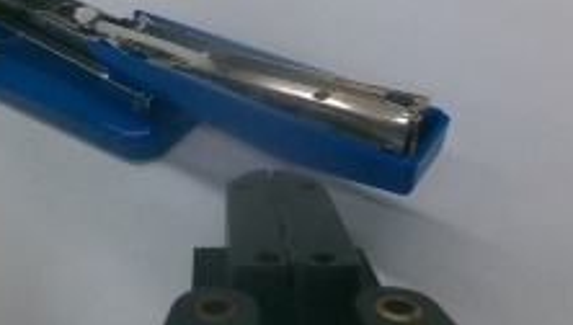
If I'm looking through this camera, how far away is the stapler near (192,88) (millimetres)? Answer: Roughly 167 millimetres.
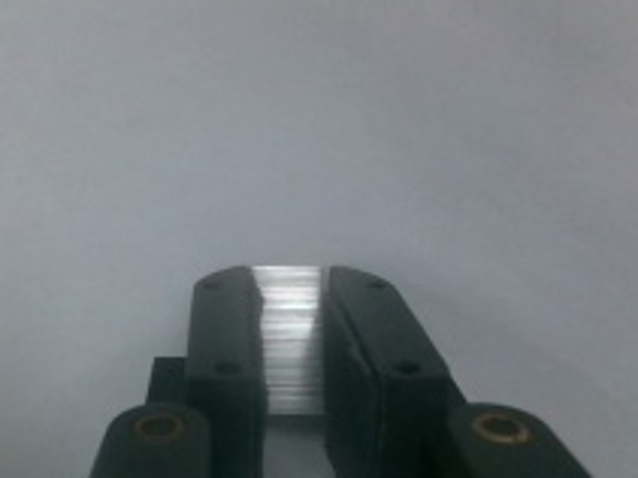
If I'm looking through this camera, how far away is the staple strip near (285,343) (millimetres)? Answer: Roughly 93 millimetres.
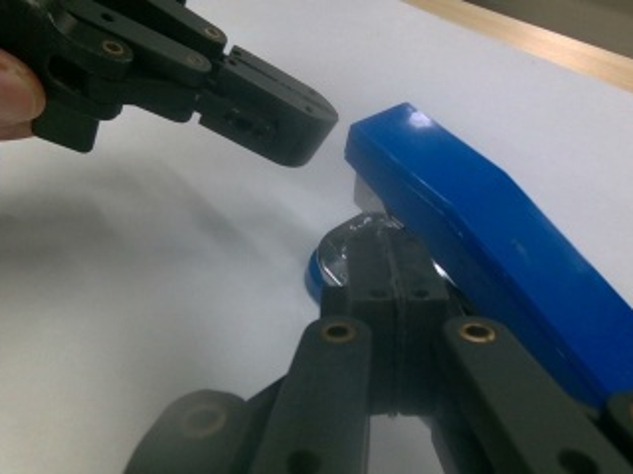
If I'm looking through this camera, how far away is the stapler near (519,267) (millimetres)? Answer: Roughly 98 millimetres.
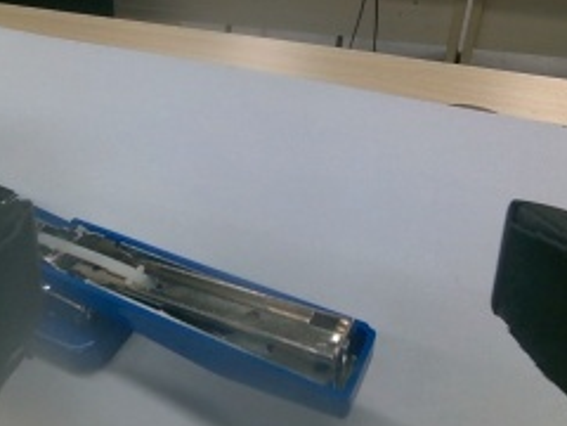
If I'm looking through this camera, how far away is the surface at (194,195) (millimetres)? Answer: Roughly 243 millimetres.
